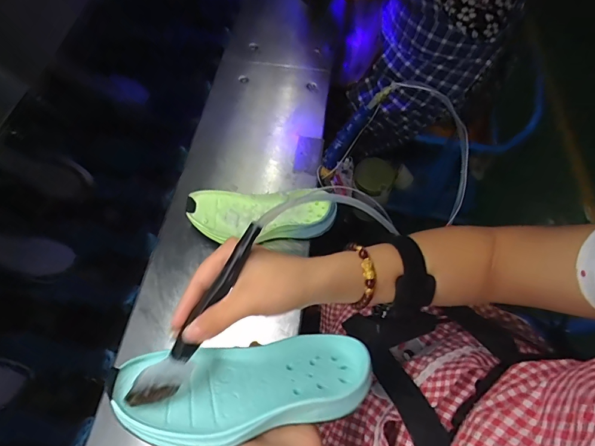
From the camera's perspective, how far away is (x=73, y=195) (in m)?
0.71

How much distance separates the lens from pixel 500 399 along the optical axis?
0.29 m

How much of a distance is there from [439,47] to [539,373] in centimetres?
72.4

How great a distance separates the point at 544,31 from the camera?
2.777 ft

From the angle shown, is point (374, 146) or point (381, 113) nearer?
point (381, 113)

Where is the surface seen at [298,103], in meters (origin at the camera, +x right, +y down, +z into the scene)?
(0.002, -0.245, 0.774)

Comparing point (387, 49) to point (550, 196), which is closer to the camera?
point (387, 49)

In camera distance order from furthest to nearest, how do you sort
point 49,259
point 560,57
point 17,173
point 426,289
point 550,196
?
point 550,196
point 560,57
point 17,173
point 49,259
point 426,289

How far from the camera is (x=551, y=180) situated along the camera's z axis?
142.9 centimetres

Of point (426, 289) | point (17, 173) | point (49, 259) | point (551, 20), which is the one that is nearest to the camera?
point (426, 289)

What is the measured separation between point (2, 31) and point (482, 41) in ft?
3.52

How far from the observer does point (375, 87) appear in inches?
38.08

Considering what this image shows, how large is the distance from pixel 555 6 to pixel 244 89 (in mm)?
677

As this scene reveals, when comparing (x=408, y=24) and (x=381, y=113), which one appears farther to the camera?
(x=381, y=113)

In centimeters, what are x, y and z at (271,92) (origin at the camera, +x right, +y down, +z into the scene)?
(-5.3, -26.5, 77.5)

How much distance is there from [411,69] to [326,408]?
0.79 m

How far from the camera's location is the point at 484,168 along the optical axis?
1329 mm

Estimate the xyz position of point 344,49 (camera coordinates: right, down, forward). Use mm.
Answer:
(123, -455, 987)

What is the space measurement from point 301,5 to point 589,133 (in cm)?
107.5

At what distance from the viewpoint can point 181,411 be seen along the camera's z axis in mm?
308

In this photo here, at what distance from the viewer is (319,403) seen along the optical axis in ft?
1.04

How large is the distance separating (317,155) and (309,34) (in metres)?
0.41

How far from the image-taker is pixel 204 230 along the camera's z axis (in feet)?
1.88
